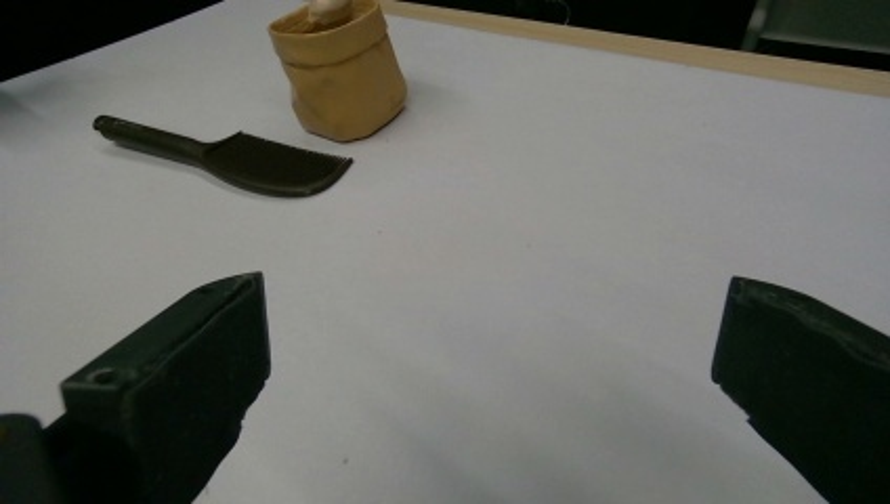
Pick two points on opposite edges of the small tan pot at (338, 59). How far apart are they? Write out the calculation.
Real size: about 7.4 cm
Edges: (292, 84), (394, 52)
Apparent size = sqrt((394 - 292)^2 + (84 - 52)^2) = 107 px
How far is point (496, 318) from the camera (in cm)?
20.8
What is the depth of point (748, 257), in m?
0.216
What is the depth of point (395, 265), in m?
0.239
